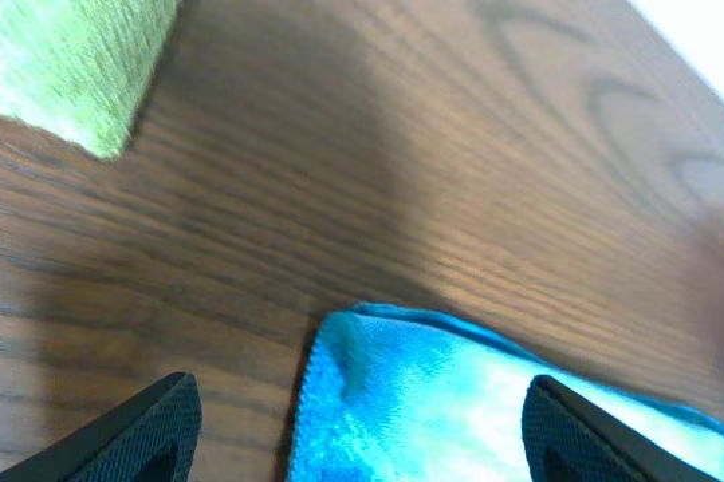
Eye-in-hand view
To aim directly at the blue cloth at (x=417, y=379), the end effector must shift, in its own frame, down.
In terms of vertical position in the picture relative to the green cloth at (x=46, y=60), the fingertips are further down.
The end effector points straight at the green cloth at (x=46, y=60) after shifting 68 mm left and 66 mm up.
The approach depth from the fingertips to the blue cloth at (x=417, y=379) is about 47 mm.
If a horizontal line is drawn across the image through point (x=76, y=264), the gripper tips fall below it.
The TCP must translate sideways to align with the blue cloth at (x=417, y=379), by 22 mm right.
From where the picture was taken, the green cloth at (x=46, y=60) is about 95 mm away.
